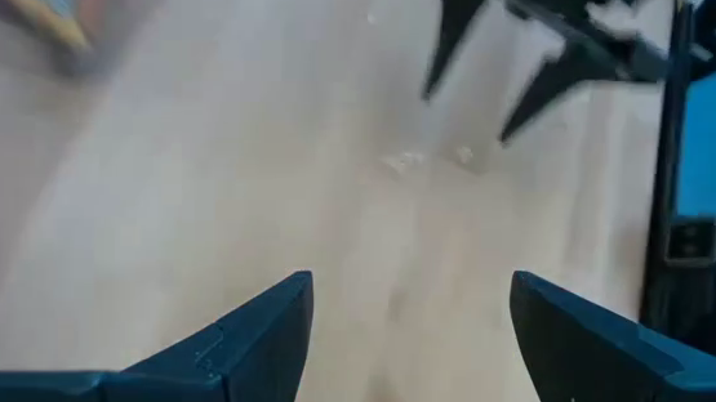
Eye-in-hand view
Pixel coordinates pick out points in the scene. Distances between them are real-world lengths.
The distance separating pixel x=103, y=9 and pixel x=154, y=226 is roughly 159 mm.
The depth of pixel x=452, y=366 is 315 mm.
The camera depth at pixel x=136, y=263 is 269 mm.
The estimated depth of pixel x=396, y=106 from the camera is 352 mm.
